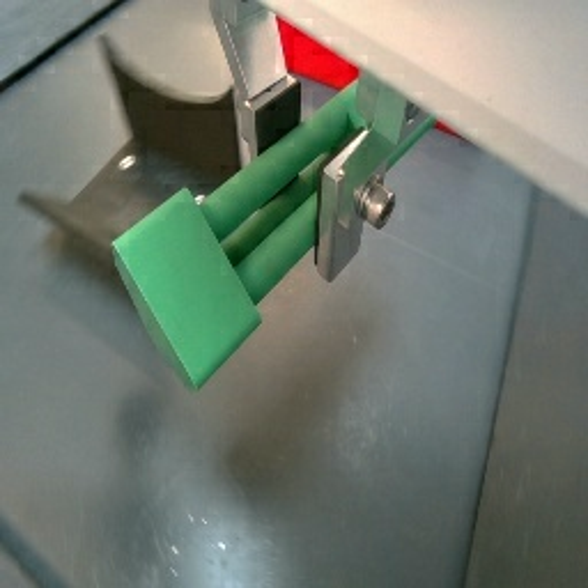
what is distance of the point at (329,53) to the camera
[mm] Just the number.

347

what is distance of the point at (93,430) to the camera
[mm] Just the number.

212

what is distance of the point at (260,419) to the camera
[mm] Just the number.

213

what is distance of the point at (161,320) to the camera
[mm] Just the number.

102

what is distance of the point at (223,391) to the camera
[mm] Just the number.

222

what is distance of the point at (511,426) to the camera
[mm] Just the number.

194

